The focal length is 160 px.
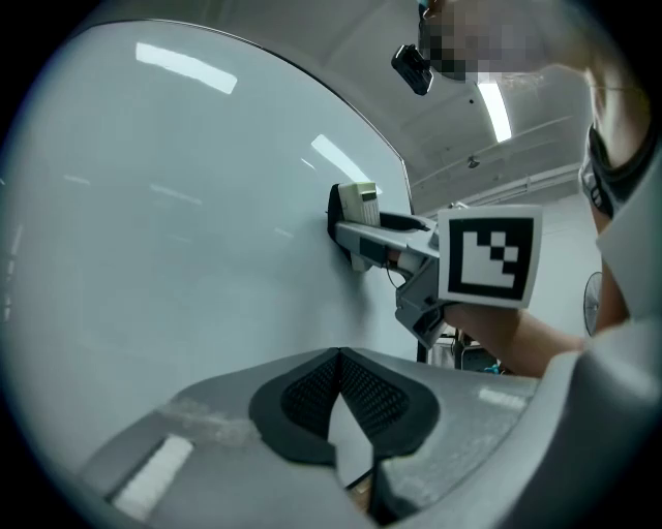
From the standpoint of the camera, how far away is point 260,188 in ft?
0.48

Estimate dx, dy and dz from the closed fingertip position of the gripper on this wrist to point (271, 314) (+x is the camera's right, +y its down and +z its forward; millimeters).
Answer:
(-64, -9, 23)

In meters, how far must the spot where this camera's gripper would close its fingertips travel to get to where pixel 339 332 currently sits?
0.07

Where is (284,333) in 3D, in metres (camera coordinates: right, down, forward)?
(-0.045, 0.063, 0.136)

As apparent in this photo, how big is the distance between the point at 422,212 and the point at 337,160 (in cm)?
350.6

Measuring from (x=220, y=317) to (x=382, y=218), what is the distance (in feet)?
0.71

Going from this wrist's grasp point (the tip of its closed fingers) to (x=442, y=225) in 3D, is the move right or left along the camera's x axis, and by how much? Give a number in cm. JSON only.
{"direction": "right", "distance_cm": 6.7}

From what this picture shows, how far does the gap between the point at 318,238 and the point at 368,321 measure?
13.9cm

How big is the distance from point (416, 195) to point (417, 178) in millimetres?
406

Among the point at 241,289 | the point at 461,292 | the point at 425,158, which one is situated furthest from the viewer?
the point at 425,158

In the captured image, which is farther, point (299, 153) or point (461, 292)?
point (299, 153)

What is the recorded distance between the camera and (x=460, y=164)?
2091mm

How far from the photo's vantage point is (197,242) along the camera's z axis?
0.339 ft

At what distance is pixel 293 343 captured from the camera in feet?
0.46

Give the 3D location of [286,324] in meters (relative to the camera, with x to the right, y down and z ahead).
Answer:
(-0.044, 0.056, 0.139)

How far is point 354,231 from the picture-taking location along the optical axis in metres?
0.16

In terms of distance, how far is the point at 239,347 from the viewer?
0.11 meters

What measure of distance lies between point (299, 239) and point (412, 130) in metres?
3.43

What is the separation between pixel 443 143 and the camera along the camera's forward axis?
2135 mm

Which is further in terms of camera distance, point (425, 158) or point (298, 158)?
point (425, 158)

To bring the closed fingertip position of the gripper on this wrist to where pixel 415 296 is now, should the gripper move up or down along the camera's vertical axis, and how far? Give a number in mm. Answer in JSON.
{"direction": "up", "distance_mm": 26}

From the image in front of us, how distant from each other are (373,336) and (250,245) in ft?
0.67

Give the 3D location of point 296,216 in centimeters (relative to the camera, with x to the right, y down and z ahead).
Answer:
(-4.2, -5.6, 17.0)

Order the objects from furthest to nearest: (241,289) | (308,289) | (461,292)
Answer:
(308,289), (241,289), (461,292)

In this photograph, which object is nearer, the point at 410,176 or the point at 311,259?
the point at 311,259

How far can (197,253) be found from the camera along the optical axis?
0.335 feet

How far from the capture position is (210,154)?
115 millimetres
